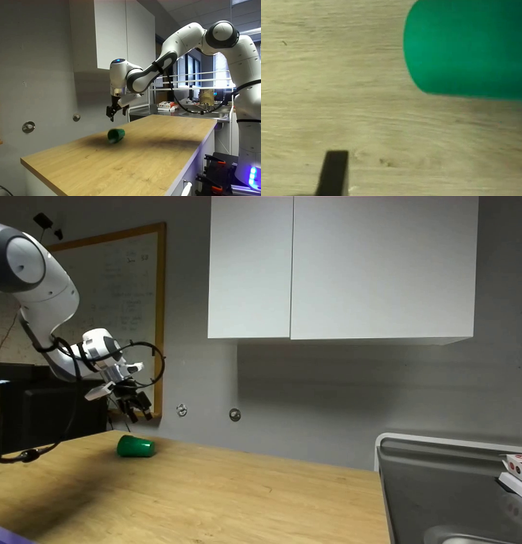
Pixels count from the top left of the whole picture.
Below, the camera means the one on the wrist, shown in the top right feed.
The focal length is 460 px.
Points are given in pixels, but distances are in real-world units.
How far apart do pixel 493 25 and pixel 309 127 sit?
19.3 centimetres

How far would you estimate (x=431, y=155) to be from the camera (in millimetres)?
340

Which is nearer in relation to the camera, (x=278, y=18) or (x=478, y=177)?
(x=278, y=18)

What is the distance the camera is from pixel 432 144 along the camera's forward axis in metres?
0.333

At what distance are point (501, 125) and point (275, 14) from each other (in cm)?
16.6

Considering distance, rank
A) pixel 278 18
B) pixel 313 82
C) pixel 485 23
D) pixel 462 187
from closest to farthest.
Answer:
pixel 485 23 → pixel 278 18 → pixel 313 82 → pixel 462 187

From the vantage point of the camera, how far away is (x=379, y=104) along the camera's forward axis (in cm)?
32.2

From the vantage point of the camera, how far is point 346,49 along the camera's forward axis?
0.300m

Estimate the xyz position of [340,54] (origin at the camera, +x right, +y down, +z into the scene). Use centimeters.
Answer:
(-3.4, -2.9, 30.3)

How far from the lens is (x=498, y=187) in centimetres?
34.2

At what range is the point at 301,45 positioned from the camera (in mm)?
306

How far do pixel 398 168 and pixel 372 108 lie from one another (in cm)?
6.1

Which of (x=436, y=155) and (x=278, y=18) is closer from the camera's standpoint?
(x=278, y=18)

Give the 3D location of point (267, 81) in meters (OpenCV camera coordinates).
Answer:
(-0.091, -0.012, 0.334)

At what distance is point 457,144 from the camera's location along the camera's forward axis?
12.90 inches

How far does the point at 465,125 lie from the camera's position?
1.035 feet

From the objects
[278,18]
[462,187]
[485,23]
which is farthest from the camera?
[462,187]

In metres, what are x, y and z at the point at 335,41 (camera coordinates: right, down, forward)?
(-0.037, -0.036, 0.298)

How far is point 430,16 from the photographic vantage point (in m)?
0.228

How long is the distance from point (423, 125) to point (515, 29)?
0.141 meters

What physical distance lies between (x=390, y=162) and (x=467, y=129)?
0.234ft

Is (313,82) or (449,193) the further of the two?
(449,193)

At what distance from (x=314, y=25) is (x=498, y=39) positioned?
13.5 centimetres
